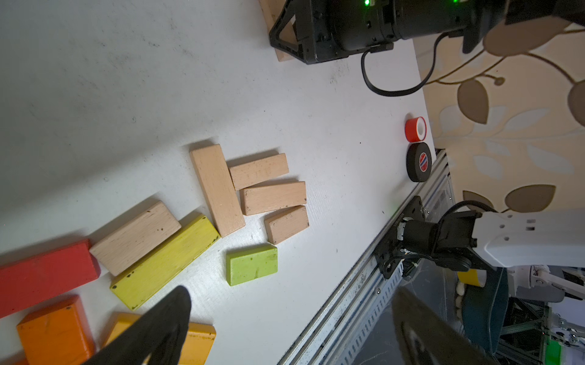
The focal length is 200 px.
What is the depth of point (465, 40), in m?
0.156
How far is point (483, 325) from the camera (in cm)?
55.3
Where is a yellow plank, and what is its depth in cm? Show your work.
Position in the image: (137, 284)
Opposite edges: (155, 248), (175, 275)
Size in pixels = sqrt((175 - 155)^2 + (275 - 248)^2) = 34 px
Actual size: about 3.0 cm
Depth = focal length * actual size / size in pixels = 200 * 3.0 / 34 = 17.6 cm
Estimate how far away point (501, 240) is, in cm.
29.3
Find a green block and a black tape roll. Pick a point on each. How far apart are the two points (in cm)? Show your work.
Green block: at (250, 264), depth: about 23.3 cm
Black tape roll: at (419, 160), depth: about 45.8 cm
Offset across the image: about 36.0 cm
Depth offset = 45.8 - 23.3 = 22.5 cm
Straight-line distance = sqrt(offset across the image^2 + depth offset^2) = sqrt(36.0^2 + 22.5^2) = 42.5 cm
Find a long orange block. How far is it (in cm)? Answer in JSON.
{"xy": [53, 330], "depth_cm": 14.6}
